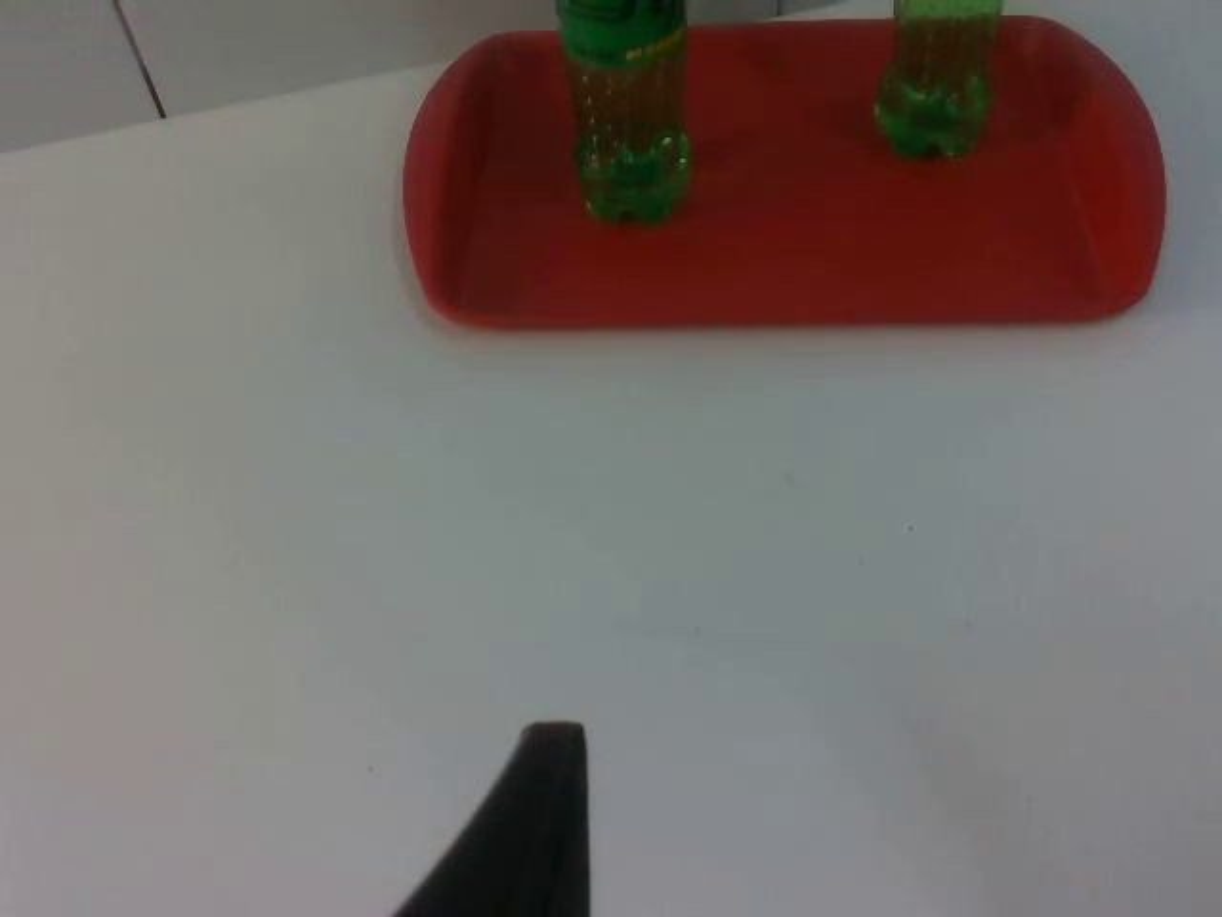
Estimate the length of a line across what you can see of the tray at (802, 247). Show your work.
True size ~ 38.1 cm
Edges: (403, 179), (1163, 168)
Size in the image = sqrt((1163 - 403)**2 + (179 - 168)**2) = 760 px
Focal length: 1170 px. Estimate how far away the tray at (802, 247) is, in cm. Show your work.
Depth = focal length * true size / size in the image = 1170 * 38.1 / 760 = 58.7 cm
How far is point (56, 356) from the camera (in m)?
0.584
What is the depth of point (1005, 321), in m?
0.551
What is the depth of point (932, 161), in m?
0.631
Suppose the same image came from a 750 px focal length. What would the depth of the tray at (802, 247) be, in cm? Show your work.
Depth = focal length * true size / size in the image = 750 * 38.1 / 760 = 37.6 cm
